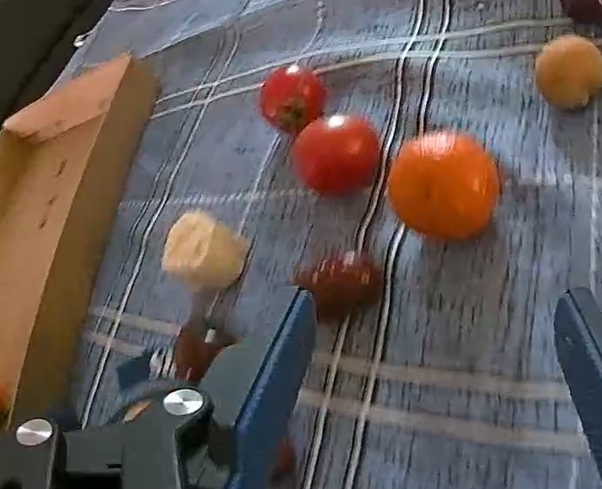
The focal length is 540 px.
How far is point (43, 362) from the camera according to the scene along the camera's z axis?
26.1cm

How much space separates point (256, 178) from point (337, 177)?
0.206 ft

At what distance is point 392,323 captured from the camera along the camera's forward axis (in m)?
0.18

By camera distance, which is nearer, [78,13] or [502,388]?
[502,388]

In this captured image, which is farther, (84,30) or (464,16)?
(84,30)

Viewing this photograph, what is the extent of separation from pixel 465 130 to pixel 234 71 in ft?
0.58

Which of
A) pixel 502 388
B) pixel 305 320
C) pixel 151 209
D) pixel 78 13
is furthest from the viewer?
pixel 78 13

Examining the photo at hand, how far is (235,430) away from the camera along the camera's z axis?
8.2cm

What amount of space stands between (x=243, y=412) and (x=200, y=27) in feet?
1.18

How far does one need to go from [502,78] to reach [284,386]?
158 mm

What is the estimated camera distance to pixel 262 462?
0.286ft

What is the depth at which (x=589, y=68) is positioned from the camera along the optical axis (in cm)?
16.0

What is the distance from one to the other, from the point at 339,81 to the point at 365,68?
15 mm

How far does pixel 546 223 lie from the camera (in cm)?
16.0

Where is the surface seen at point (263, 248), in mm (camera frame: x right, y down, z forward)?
(-17, 2, 234)

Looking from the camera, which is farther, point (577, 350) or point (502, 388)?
point (502, 388)

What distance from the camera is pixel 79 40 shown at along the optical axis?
1.04 metres

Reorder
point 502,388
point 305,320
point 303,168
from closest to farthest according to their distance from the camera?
point 305,320 < point 502,388 < point 303,168

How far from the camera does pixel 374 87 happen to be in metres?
0.24

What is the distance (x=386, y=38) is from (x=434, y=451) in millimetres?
194

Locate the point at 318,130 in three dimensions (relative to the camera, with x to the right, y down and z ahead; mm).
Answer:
(7, -45, 209)

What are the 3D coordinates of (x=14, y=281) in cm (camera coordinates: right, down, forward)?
(-21.7, 3.5, 36.3)

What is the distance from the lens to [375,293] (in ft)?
0.61
